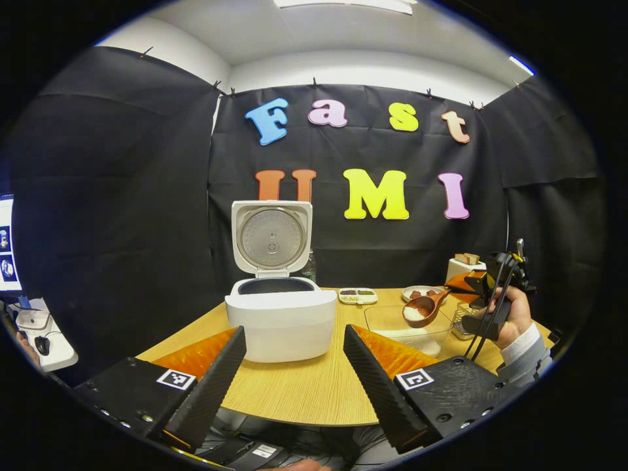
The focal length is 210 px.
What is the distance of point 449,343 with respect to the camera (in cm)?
41.4

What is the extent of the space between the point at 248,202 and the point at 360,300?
0.576m

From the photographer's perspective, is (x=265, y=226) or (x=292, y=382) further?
(x=265, y=226)

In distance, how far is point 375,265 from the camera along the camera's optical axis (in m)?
1.023

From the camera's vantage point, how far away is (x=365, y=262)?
102.9 centimetres

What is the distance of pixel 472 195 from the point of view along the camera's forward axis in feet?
3.041

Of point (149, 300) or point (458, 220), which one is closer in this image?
point (149, 300)

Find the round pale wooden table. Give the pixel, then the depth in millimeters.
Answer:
(303, 392), 287 millimeters

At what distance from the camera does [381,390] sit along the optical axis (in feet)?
0.221

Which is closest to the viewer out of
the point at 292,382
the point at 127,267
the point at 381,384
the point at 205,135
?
the point at 381,384

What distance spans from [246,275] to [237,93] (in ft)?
4.417

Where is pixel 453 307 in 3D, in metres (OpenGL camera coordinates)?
(0.533, -0.304, -0.622)

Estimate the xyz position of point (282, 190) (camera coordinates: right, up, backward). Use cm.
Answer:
(-16.4, 26.6, -105.6)

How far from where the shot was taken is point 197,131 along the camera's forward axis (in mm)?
874

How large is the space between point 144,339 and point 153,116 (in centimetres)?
117.0

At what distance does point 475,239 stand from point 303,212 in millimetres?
1036

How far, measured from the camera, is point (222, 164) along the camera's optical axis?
1028 mm

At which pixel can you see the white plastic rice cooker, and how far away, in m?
(280, 324), 0.355 m

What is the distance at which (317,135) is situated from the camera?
1040 millimetres
